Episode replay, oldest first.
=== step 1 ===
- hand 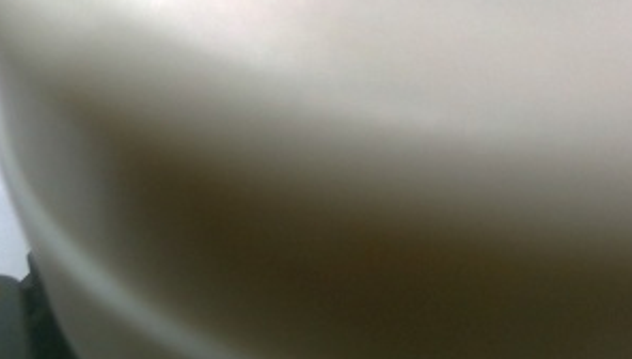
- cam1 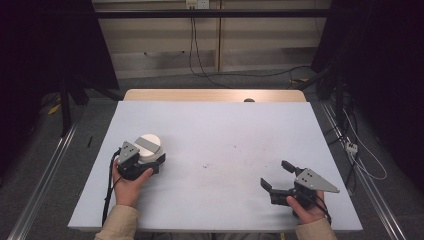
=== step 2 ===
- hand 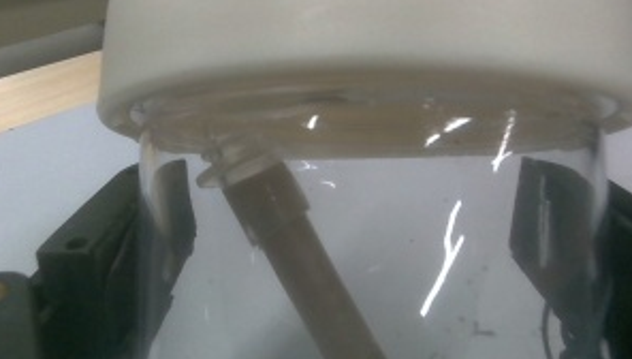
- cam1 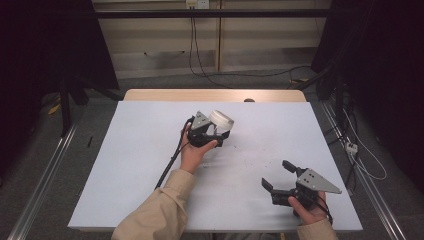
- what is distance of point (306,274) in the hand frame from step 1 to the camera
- 61 millimeters
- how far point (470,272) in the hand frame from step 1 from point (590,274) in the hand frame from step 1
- 16 millimeters
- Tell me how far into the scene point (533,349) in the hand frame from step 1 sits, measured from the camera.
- 58 millimeters
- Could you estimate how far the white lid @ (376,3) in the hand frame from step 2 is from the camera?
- 51 millimeters
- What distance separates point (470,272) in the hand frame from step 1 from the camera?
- 60 millimeters
